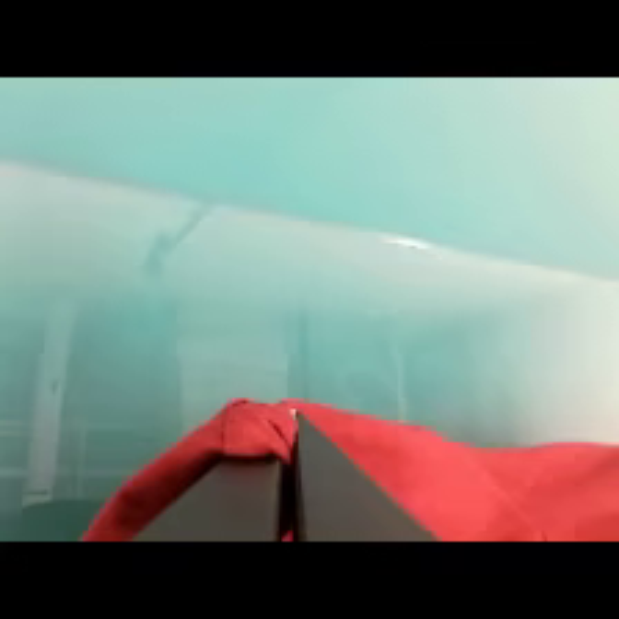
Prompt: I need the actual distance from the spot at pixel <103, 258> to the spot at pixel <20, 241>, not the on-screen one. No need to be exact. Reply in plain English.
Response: ~38 millimeters

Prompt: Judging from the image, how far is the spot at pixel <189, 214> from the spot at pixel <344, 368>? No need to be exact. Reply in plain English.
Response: Around 121 millimeters.

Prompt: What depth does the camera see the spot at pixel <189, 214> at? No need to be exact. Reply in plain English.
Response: Around 357 millimeters.

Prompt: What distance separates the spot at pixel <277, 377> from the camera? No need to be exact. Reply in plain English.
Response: Depth: 351 millimeters.

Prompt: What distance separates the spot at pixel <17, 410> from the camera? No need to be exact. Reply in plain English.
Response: Roughly 284 millimeters.

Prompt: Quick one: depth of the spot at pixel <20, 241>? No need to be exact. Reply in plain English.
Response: Around 306 millimeters.

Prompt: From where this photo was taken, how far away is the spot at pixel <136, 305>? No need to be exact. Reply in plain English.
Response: Roughly 326 millimeters from the viewpoint.

